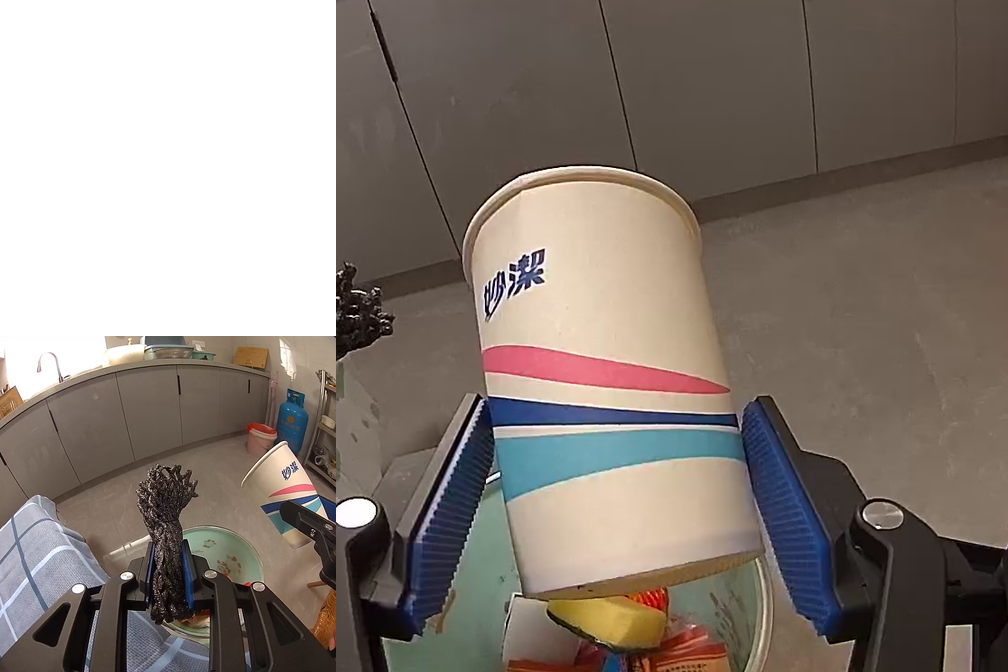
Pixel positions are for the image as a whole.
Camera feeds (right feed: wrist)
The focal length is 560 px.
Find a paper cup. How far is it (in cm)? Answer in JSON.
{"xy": [602, 379], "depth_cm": 10.1}
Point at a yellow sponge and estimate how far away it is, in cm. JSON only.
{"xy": [614, 620], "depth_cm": 28.9}
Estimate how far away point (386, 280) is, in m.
1.25
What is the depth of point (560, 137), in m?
1.10
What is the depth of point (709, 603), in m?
0.34
